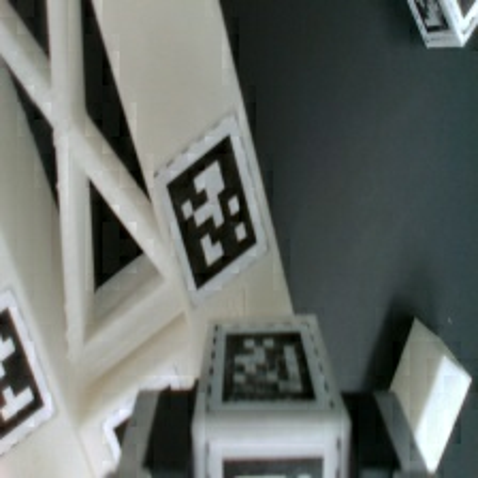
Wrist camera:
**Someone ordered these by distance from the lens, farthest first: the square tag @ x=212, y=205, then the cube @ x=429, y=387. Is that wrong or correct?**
wrong

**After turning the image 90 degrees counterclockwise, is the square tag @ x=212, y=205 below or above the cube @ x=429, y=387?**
below

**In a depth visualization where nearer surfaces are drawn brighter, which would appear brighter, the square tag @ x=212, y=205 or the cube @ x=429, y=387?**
the square tag

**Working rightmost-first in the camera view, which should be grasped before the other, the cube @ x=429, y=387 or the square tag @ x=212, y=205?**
the cube

